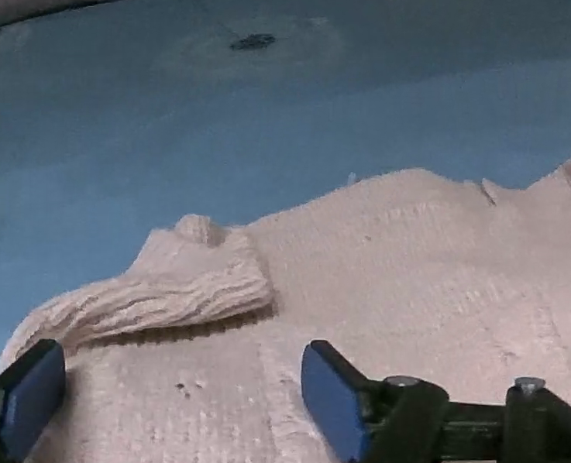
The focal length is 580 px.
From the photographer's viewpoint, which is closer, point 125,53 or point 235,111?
point 235,111

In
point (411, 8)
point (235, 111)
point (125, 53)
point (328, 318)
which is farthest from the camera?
point (411, 8)

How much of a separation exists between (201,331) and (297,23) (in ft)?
1.481

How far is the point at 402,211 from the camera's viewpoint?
0.243 metres

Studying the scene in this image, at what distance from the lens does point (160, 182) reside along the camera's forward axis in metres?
0.320

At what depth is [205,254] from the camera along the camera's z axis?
0.209 m

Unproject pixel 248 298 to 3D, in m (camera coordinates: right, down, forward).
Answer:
(-0.012, 0.022, 0.188)

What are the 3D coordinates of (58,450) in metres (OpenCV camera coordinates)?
(-0.058, 0.058, 0.136)

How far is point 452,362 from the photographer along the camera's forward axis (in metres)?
0.174

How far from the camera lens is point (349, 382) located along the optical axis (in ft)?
0.400

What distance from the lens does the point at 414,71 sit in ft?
1.412

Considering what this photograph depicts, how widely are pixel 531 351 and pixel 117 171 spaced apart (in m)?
0.252

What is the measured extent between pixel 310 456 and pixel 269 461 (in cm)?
1.0

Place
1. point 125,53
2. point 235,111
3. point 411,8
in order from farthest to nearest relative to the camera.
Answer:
1. point 411,8
2. point 125,53
3. point 235,111

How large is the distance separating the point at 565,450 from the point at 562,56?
1.447ft

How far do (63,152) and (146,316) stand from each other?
22.4cm

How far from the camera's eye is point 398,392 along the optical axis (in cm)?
10.8

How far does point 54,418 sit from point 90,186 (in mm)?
200

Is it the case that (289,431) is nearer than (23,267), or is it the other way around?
(289,431)

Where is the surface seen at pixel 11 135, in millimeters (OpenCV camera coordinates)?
(-201, -71, 389)

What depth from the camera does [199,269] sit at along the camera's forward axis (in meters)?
0.199

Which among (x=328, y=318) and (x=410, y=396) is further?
(x=328, y=318)

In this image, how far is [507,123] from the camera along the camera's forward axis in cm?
34.7
